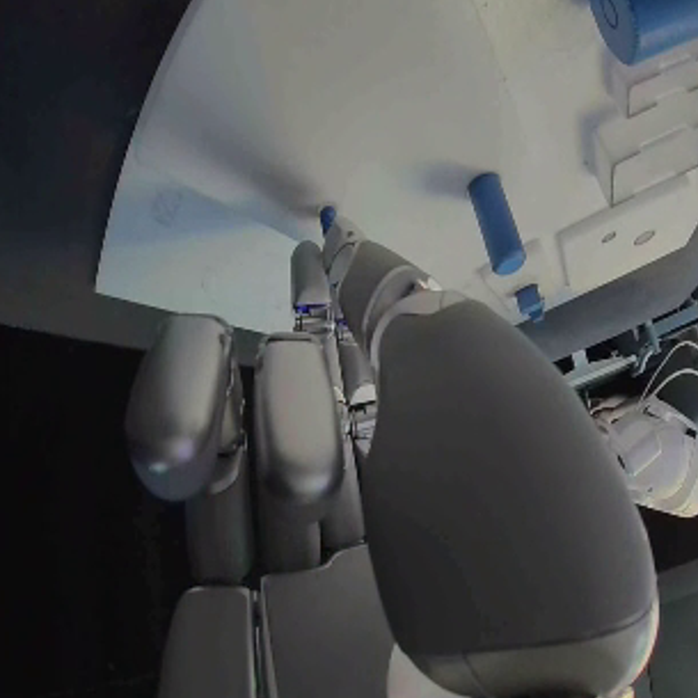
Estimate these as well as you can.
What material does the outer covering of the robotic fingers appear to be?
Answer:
Smooth plastic or metal
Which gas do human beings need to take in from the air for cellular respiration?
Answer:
Human beings need to take in oxygen for cellular respiration.
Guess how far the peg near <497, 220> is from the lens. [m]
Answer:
Around 0.117 m.
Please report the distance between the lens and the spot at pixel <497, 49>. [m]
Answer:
Around 0.082 m.
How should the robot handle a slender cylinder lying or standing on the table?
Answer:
It should pinch the cylinder gently around its sides and keep it aligned while lifting it.
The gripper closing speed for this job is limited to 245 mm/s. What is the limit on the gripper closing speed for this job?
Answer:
245 mm/s
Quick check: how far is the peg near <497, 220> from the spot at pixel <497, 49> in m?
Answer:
Around 0.057 m.
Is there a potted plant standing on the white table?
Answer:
No, there is no potted plant on the table.
